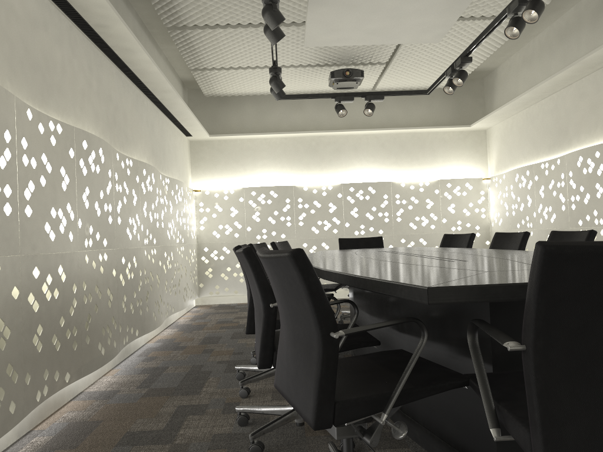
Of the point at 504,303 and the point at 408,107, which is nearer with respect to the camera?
the point at 504,303

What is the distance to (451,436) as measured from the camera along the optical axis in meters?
1.70

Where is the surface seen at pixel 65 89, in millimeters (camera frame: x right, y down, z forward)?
(-1254, -723, 2770)

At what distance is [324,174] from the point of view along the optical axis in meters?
6.48

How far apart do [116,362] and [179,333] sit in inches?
42.0

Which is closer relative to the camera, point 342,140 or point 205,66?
point 205,66

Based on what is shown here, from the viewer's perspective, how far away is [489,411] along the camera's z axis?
1191 millimetres

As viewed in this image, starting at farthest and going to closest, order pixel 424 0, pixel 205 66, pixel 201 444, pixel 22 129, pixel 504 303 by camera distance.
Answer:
pixel 205 66 > pixel 424 0 > pixel 22 129 > pixel 201 444 > pixel 504 303

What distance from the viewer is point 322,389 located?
128 centimetres

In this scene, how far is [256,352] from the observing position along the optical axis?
2.04 metres

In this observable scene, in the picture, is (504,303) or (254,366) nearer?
(504,303)

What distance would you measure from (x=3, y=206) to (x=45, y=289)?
0.57 metres

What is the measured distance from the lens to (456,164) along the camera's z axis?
21.4 ft

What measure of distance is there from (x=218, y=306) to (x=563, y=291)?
548 centimetres

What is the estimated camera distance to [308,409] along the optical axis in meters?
1.31

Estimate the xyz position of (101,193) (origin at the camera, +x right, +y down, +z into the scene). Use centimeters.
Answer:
(-125, -20, 326)

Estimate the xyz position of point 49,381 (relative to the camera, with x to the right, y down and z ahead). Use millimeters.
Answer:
(-1137, 699, 2353)

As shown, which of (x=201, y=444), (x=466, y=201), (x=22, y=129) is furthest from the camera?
(x=466, y=201)

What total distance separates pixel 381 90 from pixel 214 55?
2493 millimetres

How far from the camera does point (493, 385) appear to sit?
1.33 m

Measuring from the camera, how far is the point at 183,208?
5537mm

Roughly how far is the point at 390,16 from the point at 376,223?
333cm

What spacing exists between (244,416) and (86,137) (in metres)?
1.71
